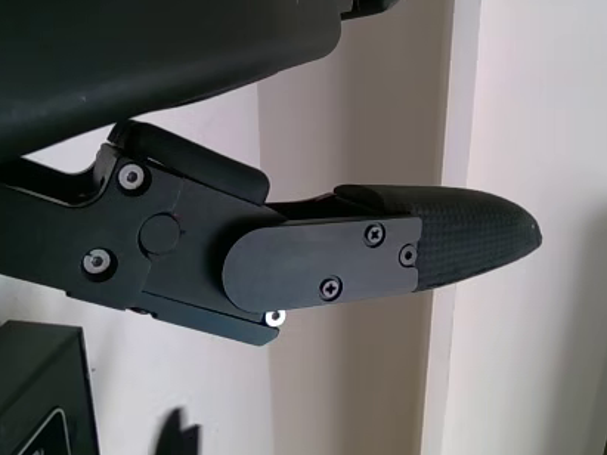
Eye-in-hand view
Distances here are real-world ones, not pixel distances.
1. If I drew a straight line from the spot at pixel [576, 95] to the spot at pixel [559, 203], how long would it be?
3.0 inches
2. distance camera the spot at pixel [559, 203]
16.0 inches
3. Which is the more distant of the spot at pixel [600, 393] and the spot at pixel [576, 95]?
the spot at pixel [600, 393]
